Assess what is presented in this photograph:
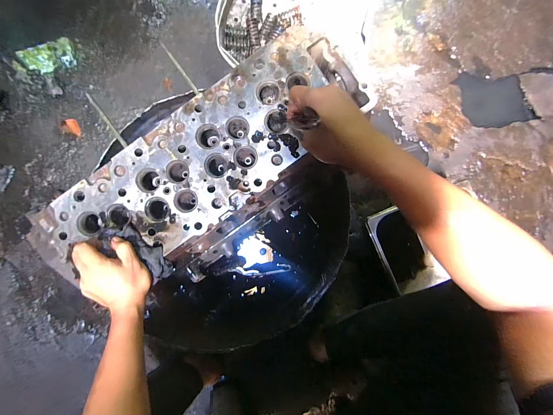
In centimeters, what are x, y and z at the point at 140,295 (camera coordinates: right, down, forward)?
(-21.5, 13.8, 38.9)

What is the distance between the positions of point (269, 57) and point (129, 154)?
290mm

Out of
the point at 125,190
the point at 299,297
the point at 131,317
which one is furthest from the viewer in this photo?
the point at 299,297

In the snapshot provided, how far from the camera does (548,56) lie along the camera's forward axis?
785 millimetres

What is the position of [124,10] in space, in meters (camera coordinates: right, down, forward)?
(-0.441, -0.571, 0.716)

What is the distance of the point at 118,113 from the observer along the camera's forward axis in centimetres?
70.6

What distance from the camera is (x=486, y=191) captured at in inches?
29.25

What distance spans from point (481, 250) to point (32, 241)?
0.70 metres

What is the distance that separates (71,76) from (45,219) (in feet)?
1.70

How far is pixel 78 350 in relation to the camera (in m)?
0.71

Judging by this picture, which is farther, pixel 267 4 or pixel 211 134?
pixel 267 4

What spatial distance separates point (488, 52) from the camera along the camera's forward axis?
2.466 feet

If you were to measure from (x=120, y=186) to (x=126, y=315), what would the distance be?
0.21 meters

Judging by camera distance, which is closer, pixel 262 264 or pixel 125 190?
pixel 125 190

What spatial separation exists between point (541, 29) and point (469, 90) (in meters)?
0.31

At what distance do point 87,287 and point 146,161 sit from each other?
0.709 feet

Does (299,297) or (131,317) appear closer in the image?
(131,317)

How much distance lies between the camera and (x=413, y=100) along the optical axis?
0.74 metres

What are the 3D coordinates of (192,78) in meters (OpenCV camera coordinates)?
(-0.241, -0.370, 0.710)

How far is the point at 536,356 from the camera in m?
0.22

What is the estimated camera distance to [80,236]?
424mm

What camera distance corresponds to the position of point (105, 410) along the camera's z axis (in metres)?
0.29

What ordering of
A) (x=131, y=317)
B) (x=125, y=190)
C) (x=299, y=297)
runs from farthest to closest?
(x=299, y=297) > (x=125, y=190) > (x=131, y=317)
